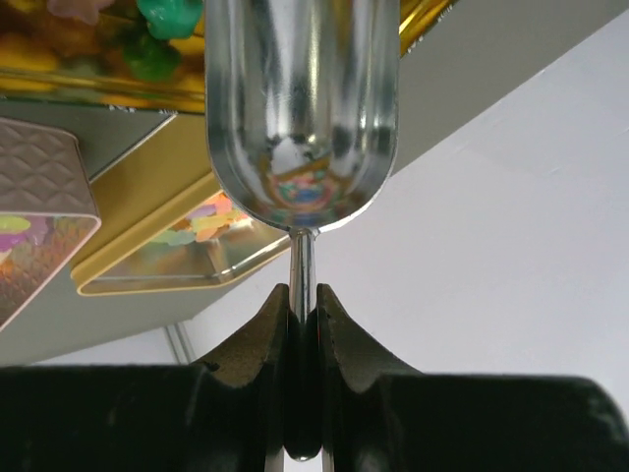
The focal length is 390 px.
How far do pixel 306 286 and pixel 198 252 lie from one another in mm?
309

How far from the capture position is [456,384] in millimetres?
33

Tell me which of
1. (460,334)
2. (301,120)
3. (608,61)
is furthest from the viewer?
(460,334)

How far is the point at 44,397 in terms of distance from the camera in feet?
0.10

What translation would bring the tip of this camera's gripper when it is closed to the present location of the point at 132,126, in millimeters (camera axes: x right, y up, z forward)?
(-98, 83, 65)

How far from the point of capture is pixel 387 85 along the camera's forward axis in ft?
0.36

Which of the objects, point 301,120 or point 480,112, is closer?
point 301,120

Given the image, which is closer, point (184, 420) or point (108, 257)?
point (184, 420)

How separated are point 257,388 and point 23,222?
9.01 inches

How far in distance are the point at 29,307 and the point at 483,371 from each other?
0.51 meters

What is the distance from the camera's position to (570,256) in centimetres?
41.5

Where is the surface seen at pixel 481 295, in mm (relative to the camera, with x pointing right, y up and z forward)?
(205, -69, 472)

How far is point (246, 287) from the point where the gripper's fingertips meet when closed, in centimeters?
57.2

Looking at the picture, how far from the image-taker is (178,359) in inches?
30.76

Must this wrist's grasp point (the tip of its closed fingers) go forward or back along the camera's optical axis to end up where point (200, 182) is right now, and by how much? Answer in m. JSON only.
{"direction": "forward", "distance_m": 0.061}

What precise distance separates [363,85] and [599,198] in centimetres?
40.5

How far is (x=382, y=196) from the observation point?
0.54 metres

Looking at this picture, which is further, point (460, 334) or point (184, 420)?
point (460, 334)

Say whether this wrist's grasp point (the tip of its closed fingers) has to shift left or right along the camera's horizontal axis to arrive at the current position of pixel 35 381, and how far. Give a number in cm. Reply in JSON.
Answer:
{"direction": "left", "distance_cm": 2.0}

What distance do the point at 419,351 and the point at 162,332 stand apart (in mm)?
525

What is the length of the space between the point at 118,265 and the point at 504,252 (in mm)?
409

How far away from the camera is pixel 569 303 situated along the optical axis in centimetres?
41.8

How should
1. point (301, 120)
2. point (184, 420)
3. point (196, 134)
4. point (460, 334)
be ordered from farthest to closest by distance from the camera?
1. point (460, 334)
2. point (196, 134)
3. point (301, 120)
4. point (184, 420)

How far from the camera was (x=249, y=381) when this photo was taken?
5.9cm

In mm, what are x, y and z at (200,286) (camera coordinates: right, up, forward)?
(-109, -46, 370)

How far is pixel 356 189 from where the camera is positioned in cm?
11.5

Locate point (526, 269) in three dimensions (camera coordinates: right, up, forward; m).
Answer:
(0.245, -0.035, 0.441)
